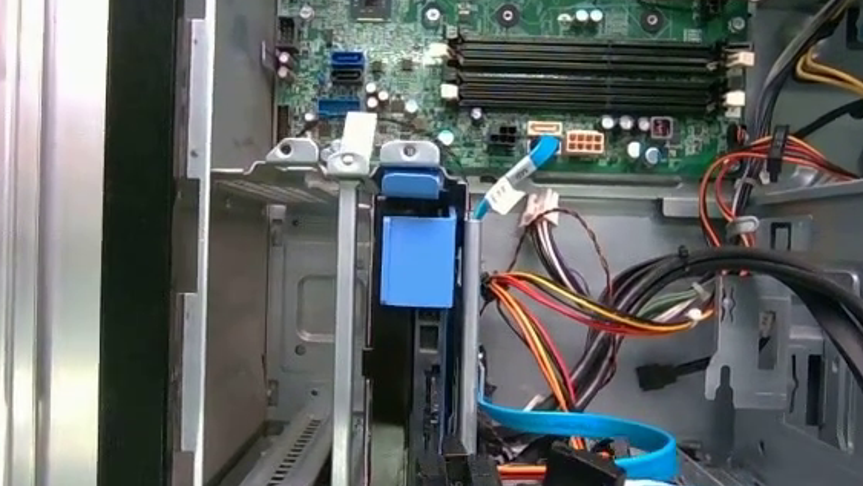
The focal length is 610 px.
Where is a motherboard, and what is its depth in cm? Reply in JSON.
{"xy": [471, 9], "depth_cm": 32.2}
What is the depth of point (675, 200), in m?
0.32
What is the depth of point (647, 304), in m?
0.32
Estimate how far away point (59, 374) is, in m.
0.35
